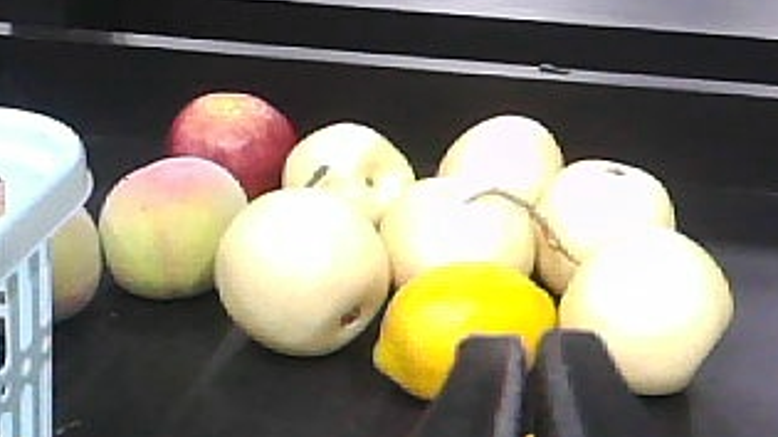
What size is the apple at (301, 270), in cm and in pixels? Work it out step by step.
Physical size ≈ 8.4 cm
Edges: (242, 211), (361, 330)
Size in pixels = sqrt((361 - 242)^2 + (330 - 211)^2) = 168 px
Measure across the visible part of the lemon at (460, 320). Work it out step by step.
Physical size ≈ 8.6 cm
Edges: (373, 359), (538, 286)
Size in pixels = sqrt((538 - 373)^2 + (359 - 286)^2) = 180 px
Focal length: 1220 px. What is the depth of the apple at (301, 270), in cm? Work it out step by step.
Depth = focal length * physical size / size in pixels = 1220 * 8.4 / 168 = 61.0 cm
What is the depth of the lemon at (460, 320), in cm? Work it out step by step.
Depth = focal length * physical size / size in pixels = 1220 * 8.6 / 180 = 58.3 cm
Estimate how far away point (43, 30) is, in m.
0.84
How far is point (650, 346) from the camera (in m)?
0.57
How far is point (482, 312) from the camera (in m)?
0.57
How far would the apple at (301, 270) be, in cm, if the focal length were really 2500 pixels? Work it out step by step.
Depth = focal length * physical size / size in pixels = 2500 * 8.4 / 168 = 125.0 cm
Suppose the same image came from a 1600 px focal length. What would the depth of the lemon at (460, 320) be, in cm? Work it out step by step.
Depth = focal length * physical size / size in pixels = 1600 * 8.6 / 180 = 76.4 cm
